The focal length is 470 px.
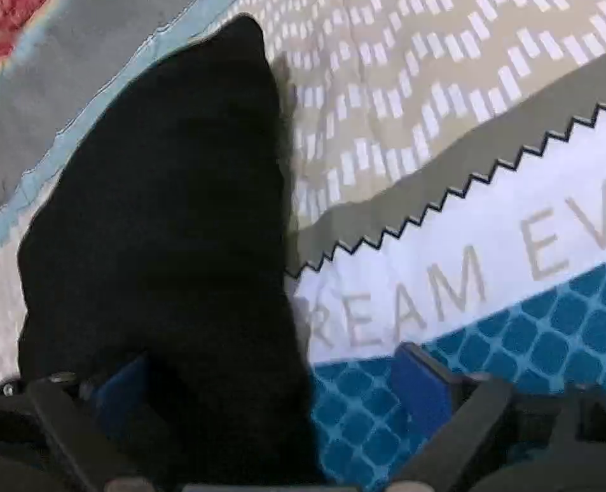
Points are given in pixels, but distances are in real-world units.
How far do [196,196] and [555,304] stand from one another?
0.138 meters

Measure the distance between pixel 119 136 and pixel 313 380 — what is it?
5.86 inches

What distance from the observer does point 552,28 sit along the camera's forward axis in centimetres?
14.7

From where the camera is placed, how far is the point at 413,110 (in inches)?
7.18

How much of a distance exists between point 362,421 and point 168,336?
0.067m

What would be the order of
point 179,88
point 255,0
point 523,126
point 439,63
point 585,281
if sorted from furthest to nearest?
point 255,0 → point 179,88 → point 439,63 → point 523,126 → point 585,281

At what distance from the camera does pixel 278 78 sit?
0.270 m

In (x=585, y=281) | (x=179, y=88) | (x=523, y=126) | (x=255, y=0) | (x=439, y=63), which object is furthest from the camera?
(x=255, y=0)

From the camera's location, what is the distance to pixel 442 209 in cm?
15.7

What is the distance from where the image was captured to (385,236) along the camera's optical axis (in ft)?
0.558

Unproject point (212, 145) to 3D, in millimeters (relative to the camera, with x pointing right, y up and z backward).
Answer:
(-39, 44, -202)

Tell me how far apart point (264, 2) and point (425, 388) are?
32.1 cm

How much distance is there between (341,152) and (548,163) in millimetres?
92

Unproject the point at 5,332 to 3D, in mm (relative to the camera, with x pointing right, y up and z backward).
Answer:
(-315, -93, -432)

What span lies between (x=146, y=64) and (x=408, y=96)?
37.8 cm

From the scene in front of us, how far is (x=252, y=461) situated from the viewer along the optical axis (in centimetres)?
13.2

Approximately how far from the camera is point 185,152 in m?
0.198

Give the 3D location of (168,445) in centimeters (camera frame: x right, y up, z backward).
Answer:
(-4.1, -6.2, -13.5)

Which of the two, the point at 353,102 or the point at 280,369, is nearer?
the point at 280,369

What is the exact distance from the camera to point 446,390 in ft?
0.320

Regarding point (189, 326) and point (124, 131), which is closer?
point (189, 326)

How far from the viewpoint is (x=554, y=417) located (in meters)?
0.079

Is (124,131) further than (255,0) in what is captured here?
No
